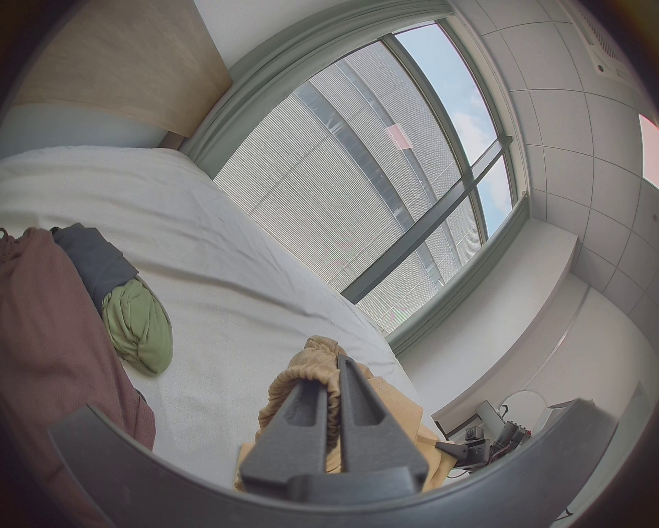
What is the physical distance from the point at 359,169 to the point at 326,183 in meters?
0.259

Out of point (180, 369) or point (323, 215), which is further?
point (323, 215)

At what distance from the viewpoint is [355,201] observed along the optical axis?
1237mm

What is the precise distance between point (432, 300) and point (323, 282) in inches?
48.62

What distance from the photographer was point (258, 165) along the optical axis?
0.966m

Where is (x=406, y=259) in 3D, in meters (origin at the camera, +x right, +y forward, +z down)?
(0.681, 1.477, -0.043)

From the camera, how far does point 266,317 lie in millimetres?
454

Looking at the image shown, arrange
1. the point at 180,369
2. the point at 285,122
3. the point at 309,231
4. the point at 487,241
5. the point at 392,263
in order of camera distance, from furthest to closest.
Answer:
1. the point at 487,241
2. the point at 392,263
3. the point at 309,231
4. the point at 285,122
5. the point at 180,369

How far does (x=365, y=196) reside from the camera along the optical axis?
1.243m

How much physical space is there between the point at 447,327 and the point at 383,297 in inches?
37.39

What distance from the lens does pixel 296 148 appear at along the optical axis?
0.982 m

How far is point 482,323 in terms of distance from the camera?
1.494 metres

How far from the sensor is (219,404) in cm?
19.5

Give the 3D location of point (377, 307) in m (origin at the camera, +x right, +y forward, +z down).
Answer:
(0.461, 1.621, 0.407)

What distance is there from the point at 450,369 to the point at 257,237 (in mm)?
2128

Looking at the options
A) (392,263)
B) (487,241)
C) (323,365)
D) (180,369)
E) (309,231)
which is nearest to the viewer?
(323,365)

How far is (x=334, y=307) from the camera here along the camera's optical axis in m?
1.016

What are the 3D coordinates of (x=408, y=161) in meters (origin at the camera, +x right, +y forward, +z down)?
(0.625, 1.203, -0.805)

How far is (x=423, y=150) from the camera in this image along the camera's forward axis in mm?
1190

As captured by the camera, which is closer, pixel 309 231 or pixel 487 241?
pixel 309 231

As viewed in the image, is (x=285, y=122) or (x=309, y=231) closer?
(x=285, y=122)

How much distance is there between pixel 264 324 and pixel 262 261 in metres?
0.313

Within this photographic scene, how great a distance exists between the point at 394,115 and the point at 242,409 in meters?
1.669
